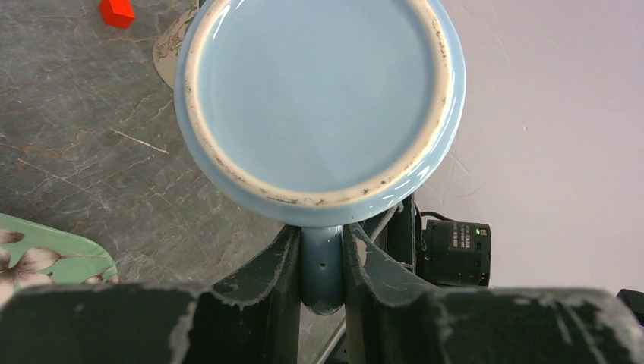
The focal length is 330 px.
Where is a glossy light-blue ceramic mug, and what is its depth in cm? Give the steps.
Pixel: (319, 98)
Endpoints: (193, 156), (443, 156)
Size in the image = 443 - 193 = 250 px
True size ≈ 8.0 cm
Depth = focal length * true size / size in the image = 330 * 8.0 / 250 = 10.6 cm
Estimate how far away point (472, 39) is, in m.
0.551
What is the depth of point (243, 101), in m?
0.104
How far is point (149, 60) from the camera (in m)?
0.429
